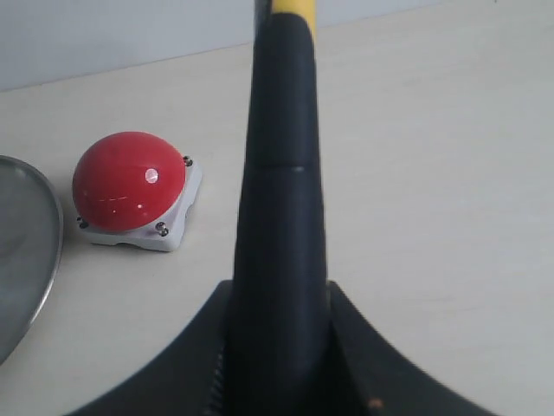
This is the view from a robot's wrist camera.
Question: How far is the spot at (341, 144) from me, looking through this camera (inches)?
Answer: 15.4in

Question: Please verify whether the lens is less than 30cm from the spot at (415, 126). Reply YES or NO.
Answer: NO

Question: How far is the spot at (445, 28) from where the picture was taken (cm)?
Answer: 46.3cm

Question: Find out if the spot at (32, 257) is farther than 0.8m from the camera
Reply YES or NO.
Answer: NO

